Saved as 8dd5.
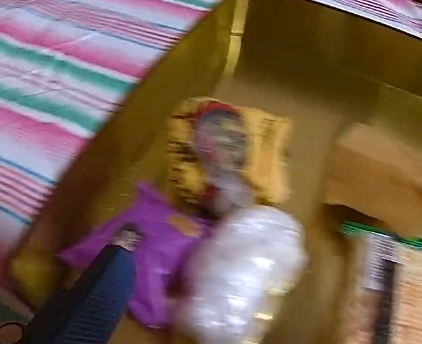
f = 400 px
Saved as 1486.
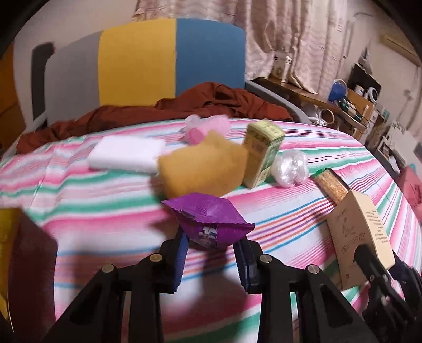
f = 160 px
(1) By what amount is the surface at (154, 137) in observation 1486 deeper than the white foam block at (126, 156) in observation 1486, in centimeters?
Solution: 6.7 cm
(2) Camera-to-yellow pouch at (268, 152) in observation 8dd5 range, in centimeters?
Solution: 20.3 cm
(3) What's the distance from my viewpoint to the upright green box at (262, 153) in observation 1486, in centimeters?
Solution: 14.7 cm
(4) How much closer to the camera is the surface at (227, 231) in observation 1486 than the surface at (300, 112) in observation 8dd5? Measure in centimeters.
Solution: 18.8 cm
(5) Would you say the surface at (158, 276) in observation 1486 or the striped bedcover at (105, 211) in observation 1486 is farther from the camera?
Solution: the striped bedcover at (105, 211) in observation 1486
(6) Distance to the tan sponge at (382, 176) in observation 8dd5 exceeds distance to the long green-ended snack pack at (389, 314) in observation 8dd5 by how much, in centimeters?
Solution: 3.1 cm
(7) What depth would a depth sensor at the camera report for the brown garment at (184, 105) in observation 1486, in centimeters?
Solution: 37.8 cm
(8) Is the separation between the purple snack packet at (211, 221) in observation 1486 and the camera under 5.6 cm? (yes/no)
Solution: no
